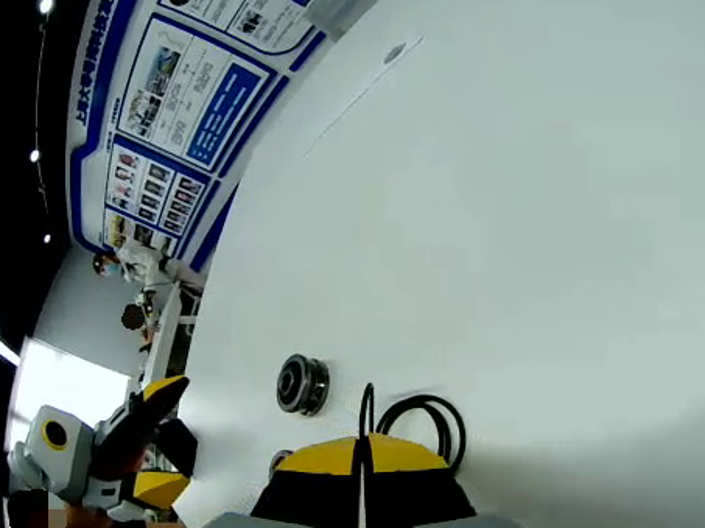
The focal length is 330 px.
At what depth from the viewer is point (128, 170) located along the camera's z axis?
8.213ft

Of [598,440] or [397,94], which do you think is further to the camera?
[397,94]

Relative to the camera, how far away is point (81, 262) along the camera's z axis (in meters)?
3.412

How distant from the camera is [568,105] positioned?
0.431ft

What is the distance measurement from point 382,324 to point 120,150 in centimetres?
317.5

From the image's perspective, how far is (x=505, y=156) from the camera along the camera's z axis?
0.521 ft

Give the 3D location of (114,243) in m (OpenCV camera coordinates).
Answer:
(-3.007, -0.300, 3.369)

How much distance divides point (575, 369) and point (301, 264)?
26.6 centimetres

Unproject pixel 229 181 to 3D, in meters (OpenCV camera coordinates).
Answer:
(-1.097, -0.744, 2.740)

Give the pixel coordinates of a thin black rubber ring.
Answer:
(368, 408)

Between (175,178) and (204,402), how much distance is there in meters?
2.805

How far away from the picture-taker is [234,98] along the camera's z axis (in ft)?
6.845

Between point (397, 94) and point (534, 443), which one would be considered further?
point (397, 94)

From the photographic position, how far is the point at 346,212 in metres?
0.287

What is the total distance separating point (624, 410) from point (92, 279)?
16.160 ft

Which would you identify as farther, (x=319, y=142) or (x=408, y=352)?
(x=319, y=142)

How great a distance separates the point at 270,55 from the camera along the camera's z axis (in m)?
1.829

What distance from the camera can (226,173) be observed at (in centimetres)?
266.3
